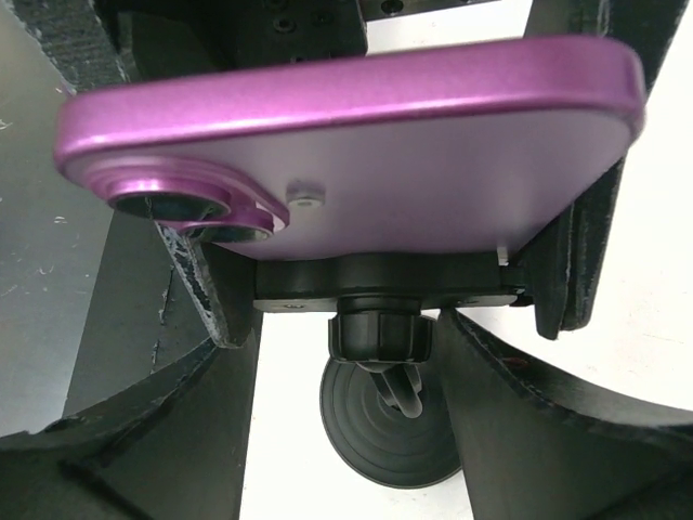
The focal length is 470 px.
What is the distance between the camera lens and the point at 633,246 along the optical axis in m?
0.325

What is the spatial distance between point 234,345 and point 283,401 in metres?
0.227

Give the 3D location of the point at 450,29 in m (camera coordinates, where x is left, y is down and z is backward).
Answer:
(-0.091, -0.202, -0.408)

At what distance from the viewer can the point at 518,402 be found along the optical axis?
90mm

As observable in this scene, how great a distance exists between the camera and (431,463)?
29.7 cm

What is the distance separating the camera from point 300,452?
31.3 cm

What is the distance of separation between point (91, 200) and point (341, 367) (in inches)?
10.49

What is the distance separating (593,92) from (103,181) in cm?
6.1

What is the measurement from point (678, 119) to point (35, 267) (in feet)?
1.739

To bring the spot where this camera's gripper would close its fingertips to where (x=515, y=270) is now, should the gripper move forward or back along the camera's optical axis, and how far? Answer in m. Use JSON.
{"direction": "back", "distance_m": 0.031}

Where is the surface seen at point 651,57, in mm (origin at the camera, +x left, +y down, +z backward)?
(-47, -31, -72)

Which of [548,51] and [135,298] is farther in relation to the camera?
[135,298]

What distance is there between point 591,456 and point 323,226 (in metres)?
0.059

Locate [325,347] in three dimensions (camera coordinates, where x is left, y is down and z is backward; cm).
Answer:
(1.5, 6.2, -33.4)

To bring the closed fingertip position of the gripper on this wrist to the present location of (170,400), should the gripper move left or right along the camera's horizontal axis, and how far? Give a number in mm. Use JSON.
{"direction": "left", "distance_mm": 31}

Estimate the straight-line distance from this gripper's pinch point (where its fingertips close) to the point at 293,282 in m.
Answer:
0.028

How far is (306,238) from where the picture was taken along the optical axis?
102 millimetres

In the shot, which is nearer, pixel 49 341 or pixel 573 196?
pixel 573 196

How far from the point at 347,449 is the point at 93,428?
0.259 metres

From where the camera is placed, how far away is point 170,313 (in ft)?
1.184

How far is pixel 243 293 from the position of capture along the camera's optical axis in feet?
0.414

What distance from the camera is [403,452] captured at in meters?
0.301

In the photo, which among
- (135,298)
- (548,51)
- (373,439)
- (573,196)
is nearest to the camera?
(548,51)

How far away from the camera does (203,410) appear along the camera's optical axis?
0.081 metres

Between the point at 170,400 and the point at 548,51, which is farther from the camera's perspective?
the point at 170,400

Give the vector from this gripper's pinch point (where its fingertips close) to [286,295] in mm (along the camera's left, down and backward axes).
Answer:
(17, -9, 18)

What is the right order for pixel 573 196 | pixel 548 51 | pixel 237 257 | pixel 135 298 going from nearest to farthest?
pixel 548 51 → pixel 573 196 → pixel 237 257 → pixel 135 298
